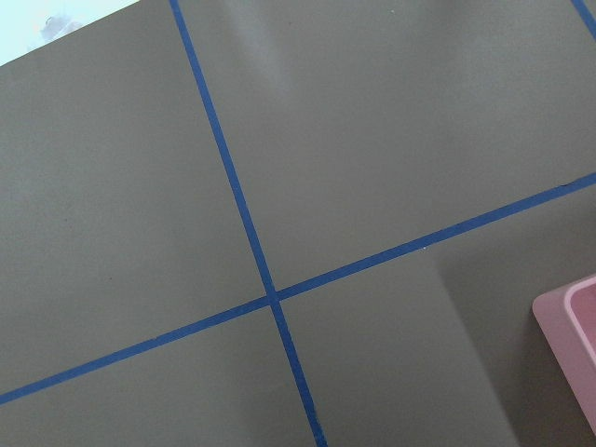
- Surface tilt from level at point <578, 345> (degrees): 86
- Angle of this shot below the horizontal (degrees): 76
